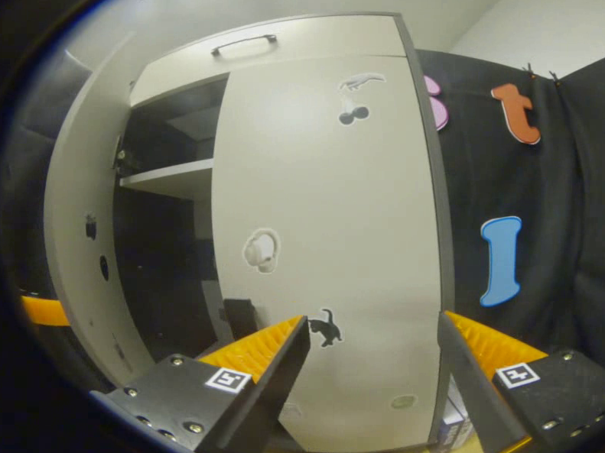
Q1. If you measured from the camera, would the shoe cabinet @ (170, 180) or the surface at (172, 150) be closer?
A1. The shoe cabinet @ (170, 180).

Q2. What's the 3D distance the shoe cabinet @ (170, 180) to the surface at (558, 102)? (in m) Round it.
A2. 1.19 m.

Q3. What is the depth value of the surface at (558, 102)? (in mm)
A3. 402 mm.

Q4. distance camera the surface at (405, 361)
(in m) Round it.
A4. 0.23 m.

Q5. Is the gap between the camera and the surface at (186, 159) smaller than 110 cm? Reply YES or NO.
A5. YES.

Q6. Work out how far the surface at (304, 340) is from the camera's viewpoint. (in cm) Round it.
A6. 14 cm.

